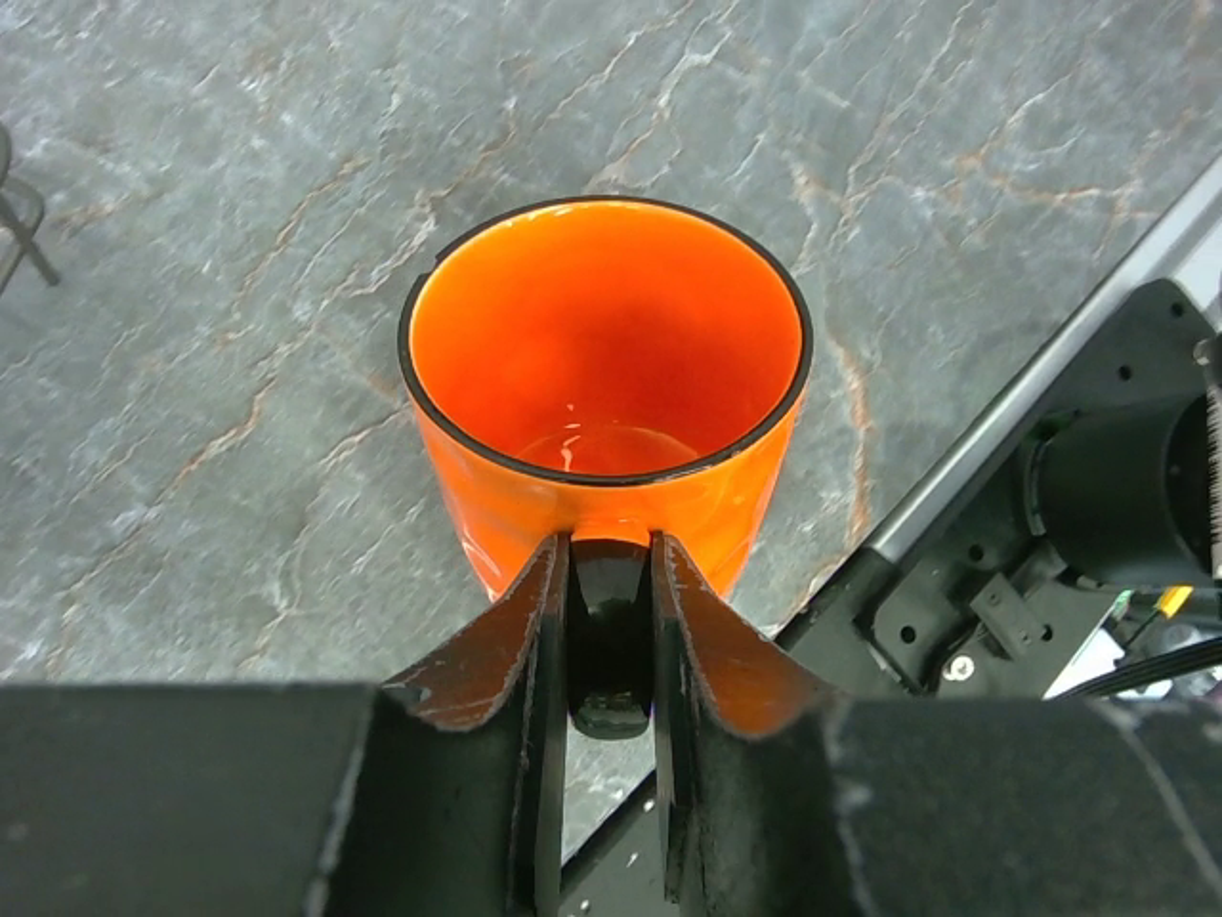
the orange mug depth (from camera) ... 211 mm
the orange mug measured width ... 77 mm
